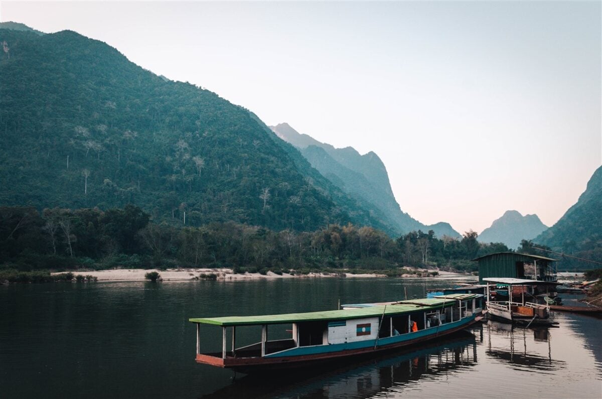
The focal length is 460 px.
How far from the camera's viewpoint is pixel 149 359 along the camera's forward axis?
30844 mm

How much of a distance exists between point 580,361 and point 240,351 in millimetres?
23100

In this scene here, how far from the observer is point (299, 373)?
88.7 ft

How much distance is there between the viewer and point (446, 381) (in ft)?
87.8

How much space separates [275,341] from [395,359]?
897cm

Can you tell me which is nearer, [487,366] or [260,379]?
[260,379]

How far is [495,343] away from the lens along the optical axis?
38062 mm

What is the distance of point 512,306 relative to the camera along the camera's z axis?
51594mm

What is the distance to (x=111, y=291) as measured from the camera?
73875mm

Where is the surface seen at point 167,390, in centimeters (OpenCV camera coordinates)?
(-699, 997, 2414)

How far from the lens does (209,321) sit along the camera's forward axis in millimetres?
24844

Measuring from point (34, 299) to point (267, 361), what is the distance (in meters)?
49.8

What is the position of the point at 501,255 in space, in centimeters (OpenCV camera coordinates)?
(2873, 796, 6600)

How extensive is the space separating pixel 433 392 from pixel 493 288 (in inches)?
1539

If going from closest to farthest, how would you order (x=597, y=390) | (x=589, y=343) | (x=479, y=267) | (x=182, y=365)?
(x=597, y=390) < (x=182, y=365) < (x=589, y=343) < (x=479, y=267)

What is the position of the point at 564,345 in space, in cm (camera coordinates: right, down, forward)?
(2088, 1158, 3662)

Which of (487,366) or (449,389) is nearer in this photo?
(449,389)

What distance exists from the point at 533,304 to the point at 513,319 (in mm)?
4776

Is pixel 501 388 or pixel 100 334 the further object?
pixel 100 334

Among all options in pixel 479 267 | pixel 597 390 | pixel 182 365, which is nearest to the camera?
pixel 597 390

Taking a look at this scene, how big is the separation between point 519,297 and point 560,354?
25762 mm

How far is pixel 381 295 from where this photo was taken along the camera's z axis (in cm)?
7300

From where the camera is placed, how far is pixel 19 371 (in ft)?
90.7
